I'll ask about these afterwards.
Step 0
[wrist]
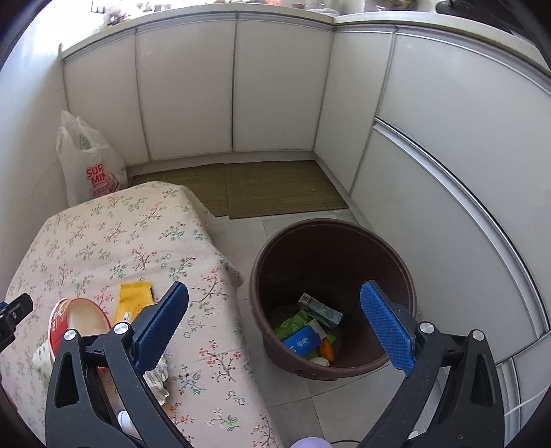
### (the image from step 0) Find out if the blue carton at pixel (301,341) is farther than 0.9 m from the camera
no

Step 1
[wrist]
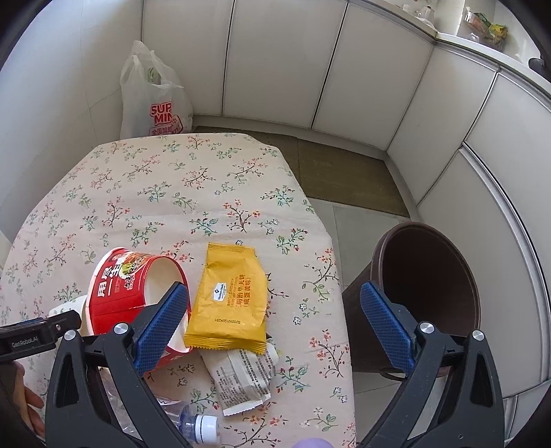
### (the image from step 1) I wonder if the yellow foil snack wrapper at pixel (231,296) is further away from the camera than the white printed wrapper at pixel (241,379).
yes

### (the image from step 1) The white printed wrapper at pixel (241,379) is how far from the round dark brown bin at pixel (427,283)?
Roughly 0.408 m.

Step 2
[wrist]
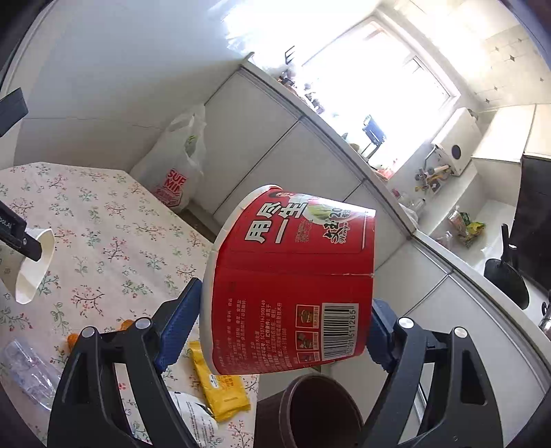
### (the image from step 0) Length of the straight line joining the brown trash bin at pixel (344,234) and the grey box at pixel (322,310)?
Looks like 0.218 m.

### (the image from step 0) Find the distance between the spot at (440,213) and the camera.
Close to 0.372 m.

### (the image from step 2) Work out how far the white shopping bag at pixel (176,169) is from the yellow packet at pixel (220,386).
Straight line: 0.766 m.

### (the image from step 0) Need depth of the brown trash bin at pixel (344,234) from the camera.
Roughly 0.374 m from the viewpoint.

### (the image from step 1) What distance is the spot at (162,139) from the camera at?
The spot at (162,139) sits about 0.388 m away.

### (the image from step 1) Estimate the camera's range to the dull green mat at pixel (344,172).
The dull green mat at pixel (344,172) sits about 0.856 m away.

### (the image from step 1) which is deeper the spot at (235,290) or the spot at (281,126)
I think the spot at (281,126).

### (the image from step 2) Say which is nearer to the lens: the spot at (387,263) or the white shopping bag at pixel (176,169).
Pretty sure it's the white shopping bag at pixel (176,169).

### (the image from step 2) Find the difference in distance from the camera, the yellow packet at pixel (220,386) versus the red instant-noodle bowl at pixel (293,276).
Depth difference is 0.151 m.

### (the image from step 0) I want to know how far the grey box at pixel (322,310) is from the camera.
Estimated at 0.479 m.

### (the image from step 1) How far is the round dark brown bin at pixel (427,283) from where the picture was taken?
Around 0.356 m.

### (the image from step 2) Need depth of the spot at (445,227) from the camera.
About 1.122 m.

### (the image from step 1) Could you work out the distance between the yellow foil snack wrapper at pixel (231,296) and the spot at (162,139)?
That's roughly 0.375 m.

